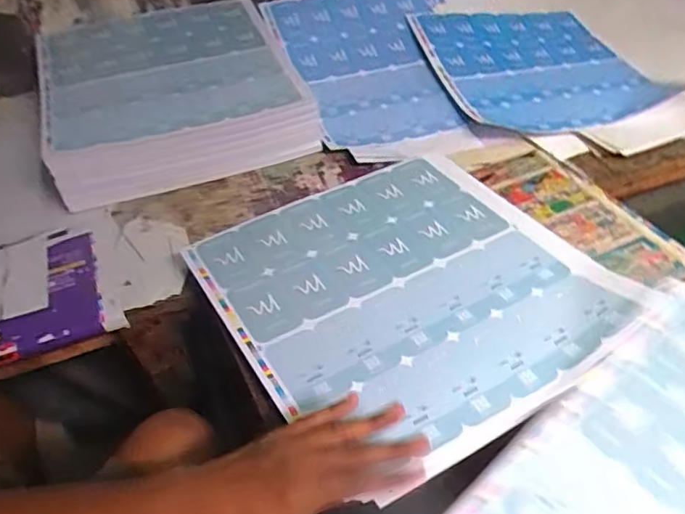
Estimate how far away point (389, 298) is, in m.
0.601
